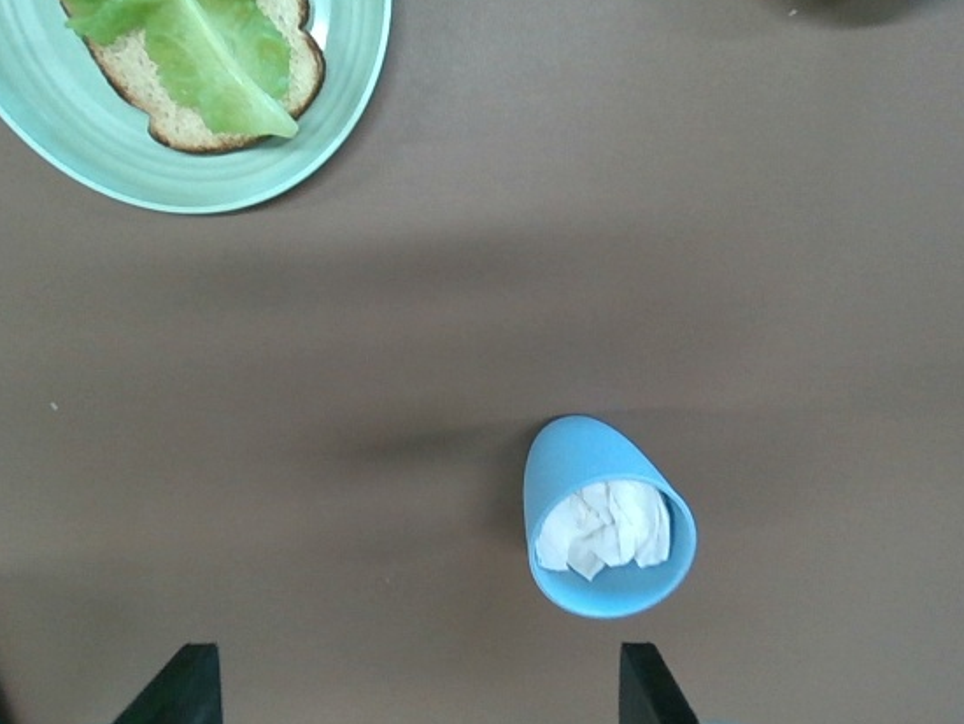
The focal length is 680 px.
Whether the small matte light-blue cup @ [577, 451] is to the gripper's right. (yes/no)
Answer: Yes.
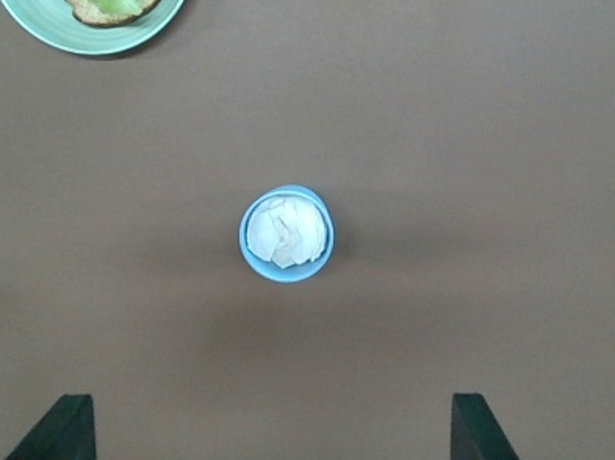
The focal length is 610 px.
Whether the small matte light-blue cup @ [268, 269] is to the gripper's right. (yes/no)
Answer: No.
